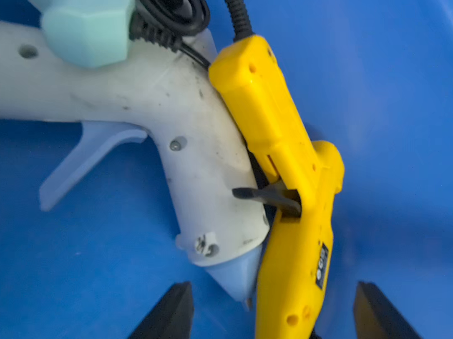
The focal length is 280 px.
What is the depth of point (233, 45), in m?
0.128
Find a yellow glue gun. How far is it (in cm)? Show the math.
Location: (280, 126)
Edges: (261, 37), (313, 328)
Apparent span = √((313 − 261)² + (328 − 37)²) = 296 px
True span ≈ 13.0 cm
Distance from the camera = focal length × true span ÷ apparent span = 280 × 13.0 ÷ 296 = 12.3 cm
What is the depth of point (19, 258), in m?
0.113
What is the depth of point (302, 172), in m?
0.146
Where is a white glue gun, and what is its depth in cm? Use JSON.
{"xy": [127, 92], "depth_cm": 11.5}
